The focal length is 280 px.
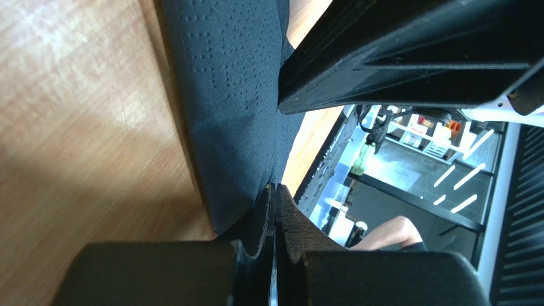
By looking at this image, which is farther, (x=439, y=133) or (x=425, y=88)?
(x=439, y=133)

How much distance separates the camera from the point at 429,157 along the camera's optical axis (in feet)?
13.411

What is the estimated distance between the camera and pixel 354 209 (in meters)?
3.992

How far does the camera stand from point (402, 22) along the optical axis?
6.9 cm

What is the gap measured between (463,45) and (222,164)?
86 millimetres

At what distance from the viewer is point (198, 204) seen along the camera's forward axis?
0.110 m

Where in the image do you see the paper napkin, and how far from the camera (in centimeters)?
(233,96), 8.4 centimeters

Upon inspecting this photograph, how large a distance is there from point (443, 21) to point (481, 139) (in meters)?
4.996

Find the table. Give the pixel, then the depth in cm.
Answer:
(75, 127), 5.4 cm

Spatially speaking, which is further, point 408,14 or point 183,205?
point 183,205

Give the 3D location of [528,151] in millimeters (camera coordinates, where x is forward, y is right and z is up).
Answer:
(3625, 3431, 15)

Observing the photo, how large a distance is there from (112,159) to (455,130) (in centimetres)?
499.3

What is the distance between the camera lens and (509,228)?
10.746 ft

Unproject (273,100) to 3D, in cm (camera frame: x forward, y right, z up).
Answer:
(10.3, 0.0, 1.9)

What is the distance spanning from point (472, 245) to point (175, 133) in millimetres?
4561

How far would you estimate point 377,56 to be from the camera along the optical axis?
87 mm

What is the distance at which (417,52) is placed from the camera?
3.37 inches

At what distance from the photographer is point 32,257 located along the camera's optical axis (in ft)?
0.187

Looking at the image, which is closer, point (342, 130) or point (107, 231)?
point (107, 231)
